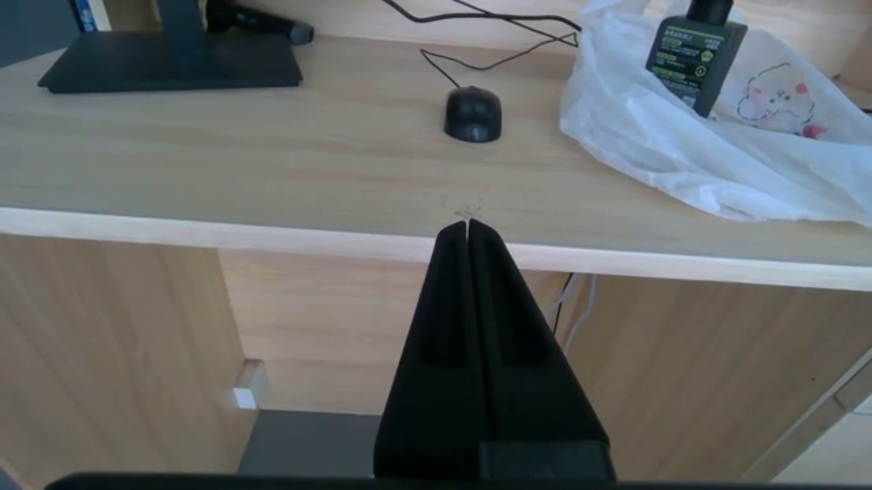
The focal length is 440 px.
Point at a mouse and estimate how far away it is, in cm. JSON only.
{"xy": [473, 113], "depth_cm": 40.3}
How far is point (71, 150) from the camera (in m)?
0.338
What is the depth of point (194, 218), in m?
0.279
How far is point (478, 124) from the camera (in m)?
0.402
